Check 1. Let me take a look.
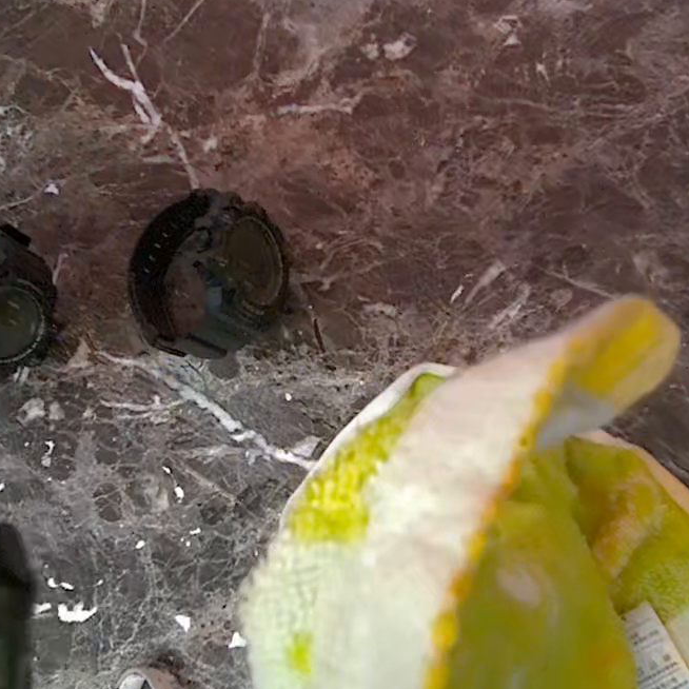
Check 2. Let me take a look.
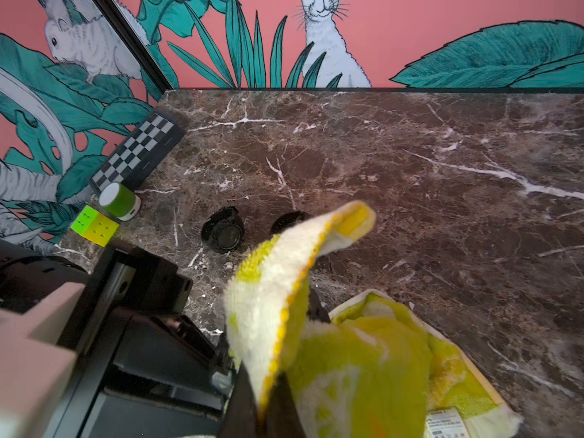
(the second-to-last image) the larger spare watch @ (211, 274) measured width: 7.9 cm
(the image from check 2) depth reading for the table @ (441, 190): 32.7 cm
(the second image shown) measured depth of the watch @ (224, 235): 38.3 cm
